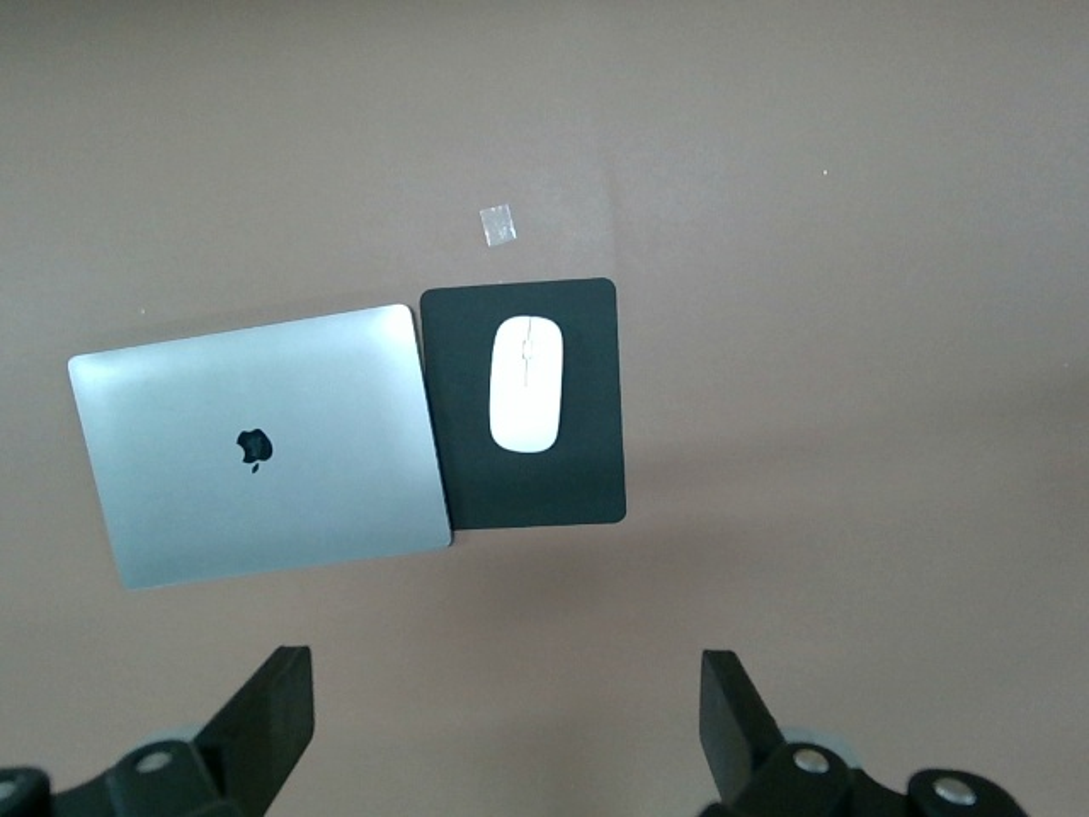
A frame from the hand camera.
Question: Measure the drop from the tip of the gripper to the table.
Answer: 39.9 centimetres

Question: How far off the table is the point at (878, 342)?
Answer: 0.0 centimetres

